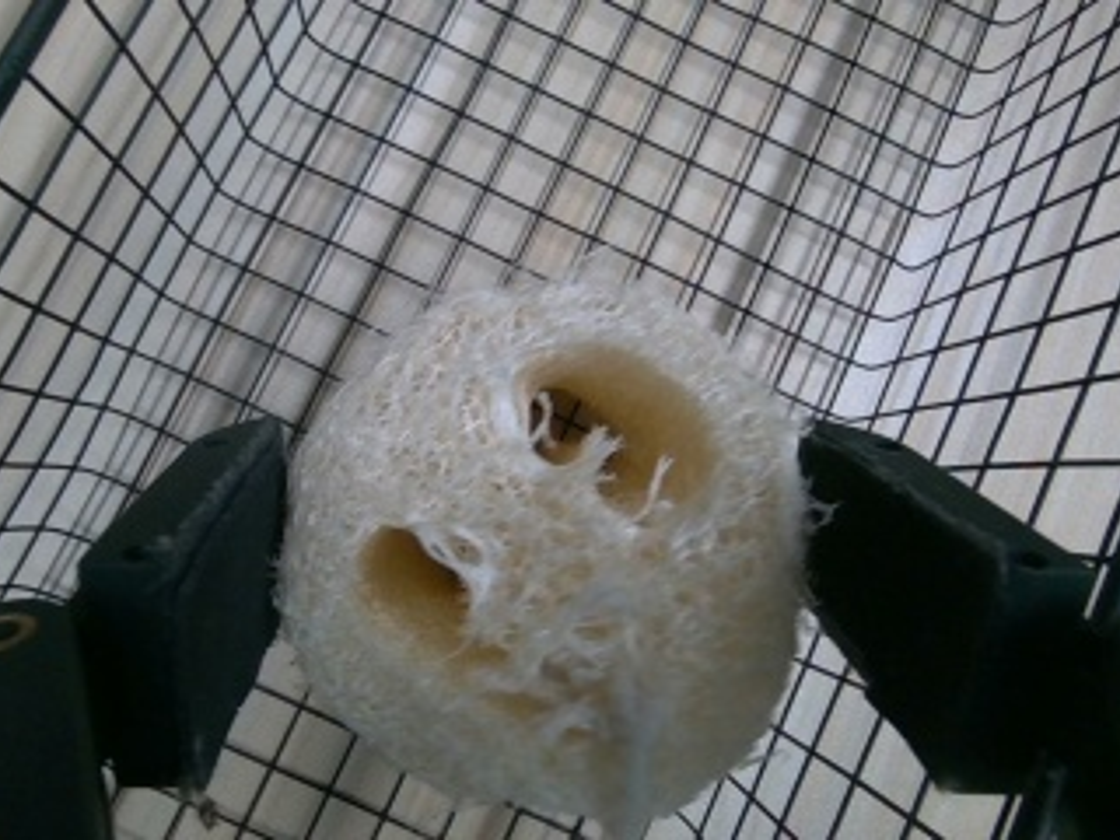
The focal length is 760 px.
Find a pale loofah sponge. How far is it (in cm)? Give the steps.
Position in the image: (540, 551)
Opposite edges: (509, 798), (583, 282)
Span in pixels = sqrt((583 - 509)**2 + (798 - 282)**2) = 521 px
Real span ~ 5.6 cm
Depth = focal length * real span / span in pixels = 760 * 5.6 / 521 = 8.2 cm
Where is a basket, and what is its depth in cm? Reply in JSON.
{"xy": [897, 183], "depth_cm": 17.8}
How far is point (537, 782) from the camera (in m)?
0.081
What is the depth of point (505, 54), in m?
0.174
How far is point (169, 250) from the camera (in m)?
0.164
